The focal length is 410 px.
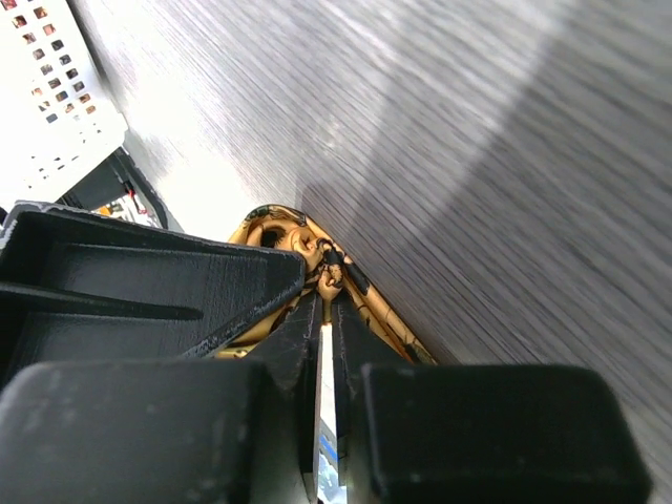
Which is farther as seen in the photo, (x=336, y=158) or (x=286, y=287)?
(x=286, y=287)

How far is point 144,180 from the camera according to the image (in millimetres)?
451

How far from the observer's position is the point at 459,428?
32mm

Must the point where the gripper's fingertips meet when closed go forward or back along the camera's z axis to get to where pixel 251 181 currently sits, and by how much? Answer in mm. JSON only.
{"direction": "forward", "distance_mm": 24}

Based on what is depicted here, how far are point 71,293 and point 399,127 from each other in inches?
3.90

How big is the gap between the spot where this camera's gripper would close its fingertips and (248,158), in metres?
0.065

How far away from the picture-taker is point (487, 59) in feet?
0.201

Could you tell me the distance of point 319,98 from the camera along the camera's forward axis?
0.102 metres

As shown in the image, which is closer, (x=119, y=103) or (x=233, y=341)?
(x=233, y=341)

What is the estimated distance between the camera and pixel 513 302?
3.32 inches

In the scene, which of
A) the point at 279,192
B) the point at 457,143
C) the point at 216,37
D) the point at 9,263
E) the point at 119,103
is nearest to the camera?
the point at 457,143

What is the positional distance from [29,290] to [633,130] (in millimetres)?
135

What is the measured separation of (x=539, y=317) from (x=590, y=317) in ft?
0.036

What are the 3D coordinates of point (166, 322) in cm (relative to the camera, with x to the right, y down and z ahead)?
(-5.0, 2.1, 11.9)

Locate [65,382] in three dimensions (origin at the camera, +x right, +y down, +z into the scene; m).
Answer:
(-0.023, 0.011, 0.034)

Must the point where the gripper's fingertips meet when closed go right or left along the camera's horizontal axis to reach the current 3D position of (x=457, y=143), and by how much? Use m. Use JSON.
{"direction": "right", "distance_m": 0.025}

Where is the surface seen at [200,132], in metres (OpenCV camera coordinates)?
(-0.066, -0.057, 0.197)

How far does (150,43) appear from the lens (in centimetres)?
18.6

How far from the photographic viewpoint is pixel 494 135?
67 millimetres

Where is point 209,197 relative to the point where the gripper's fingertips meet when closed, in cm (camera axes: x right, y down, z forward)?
(-7.6, -5.1, 10.2)

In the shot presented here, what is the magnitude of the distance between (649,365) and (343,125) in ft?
0.254

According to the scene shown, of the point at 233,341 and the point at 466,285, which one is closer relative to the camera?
the point at 466,285

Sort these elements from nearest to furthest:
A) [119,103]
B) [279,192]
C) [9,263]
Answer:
1. [9,263]
2. [279,192]
3. [119,103]

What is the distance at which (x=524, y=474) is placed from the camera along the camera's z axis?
0.030 m

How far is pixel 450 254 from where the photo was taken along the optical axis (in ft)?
0.304

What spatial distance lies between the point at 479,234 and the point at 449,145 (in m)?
0.019

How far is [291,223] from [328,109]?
5.3cm
